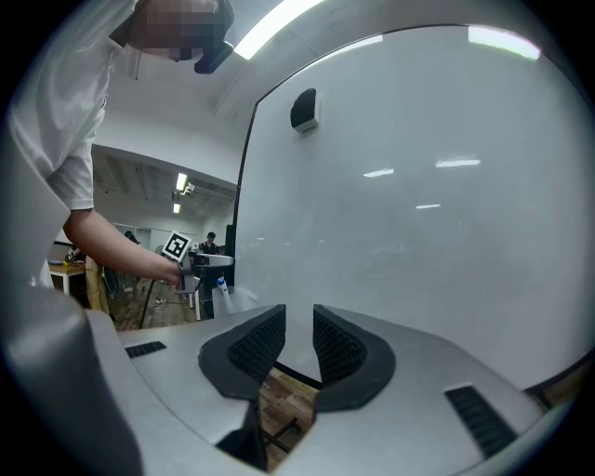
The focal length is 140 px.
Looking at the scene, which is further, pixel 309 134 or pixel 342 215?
pixel 309 134

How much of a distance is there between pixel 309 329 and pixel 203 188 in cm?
439.9

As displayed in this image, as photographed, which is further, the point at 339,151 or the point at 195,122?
the point at 195,122

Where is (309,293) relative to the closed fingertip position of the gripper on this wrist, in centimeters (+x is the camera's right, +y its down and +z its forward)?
(2.5, 4.6, 12.4)

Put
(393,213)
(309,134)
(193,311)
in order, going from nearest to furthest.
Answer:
1. (393,213)
2. (309,134)
3. (193,311)

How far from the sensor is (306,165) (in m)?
0.263

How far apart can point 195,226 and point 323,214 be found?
6753 mm

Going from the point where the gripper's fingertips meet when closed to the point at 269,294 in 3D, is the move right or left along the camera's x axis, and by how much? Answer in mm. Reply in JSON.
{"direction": "left", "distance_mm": 56}

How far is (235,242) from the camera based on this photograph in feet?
1.266

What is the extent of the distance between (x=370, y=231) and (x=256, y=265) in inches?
10.09

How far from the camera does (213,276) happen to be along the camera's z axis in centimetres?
35.9

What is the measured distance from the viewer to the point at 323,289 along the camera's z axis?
21.6cm

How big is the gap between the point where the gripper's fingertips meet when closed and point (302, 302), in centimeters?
14.6

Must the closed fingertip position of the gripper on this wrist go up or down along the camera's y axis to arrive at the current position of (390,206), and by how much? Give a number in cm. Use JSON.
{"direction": "up", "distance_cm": 9.2}

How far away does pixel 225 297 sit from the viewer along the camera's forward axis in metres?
0.330

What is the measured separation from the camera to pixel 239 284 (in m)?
0.359

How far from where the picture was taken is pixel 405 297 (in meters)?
0.144

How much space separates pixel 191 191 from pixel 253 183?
4250 mm

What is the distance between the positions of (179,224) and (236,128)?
4918 mm

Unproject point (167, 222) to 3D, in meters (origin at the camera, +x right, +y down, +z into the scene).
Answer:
(-5.256, -0.525, 4.440)

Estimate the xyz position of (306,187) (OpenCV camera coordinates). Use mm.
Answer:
(15, -92, 258)

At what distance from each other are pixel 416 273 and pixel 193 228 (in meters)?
6.866

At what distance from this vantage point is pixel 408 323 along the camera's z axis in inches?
5.33

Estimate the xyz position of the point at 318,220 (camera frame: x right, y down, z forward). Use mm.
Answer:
(34, -25, 235)

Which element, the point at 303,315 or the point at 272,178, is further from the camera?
the point at 272,178

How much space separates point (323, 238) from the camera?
0.225 m

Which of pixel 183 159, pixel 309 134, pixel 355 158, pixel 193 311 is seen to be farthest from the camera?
pixel 193 311
